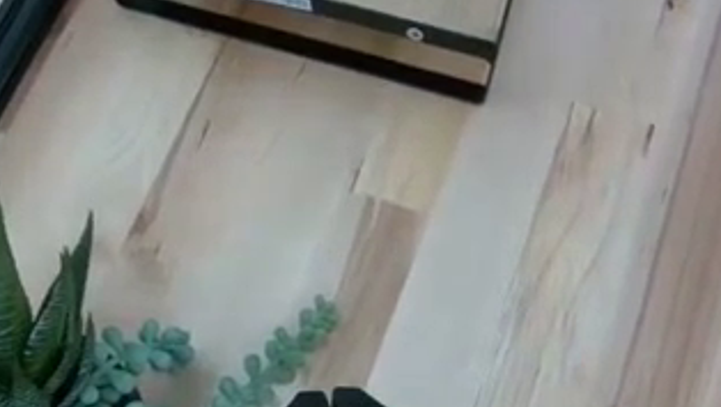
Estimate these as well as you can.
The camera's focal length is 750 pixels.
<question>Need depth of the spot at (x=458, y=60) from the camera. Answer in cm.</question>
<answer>35.6</answer>
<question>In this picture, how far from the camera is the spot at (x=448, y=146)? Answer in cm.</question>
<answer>37.0</answer>
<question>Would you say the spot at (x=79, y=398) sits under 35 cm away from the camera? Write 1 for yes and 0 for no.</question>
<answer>1</answer>
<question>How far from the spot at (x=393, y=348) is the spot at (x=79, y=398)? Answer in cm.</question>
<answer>13.9</answer>
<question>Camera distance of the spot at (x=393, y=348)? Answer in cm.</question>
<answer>32.7</answer>
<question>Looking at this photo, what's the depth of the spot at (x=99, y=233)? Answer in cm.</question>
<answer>34.9</answer>
